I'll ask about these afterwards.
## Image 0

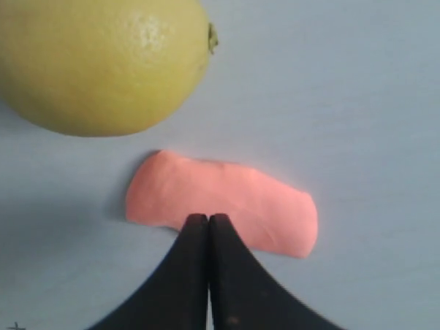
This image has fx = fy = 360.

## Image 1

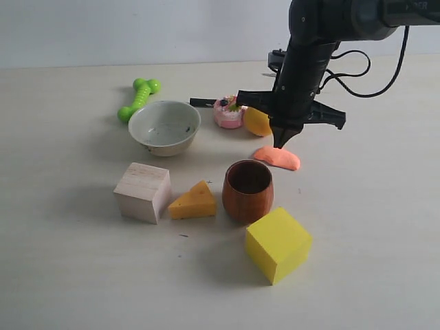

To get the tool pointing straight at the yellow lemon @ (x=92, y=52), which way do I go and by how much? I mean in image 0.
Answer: left by 2.9 cm / up by 6.3 cm
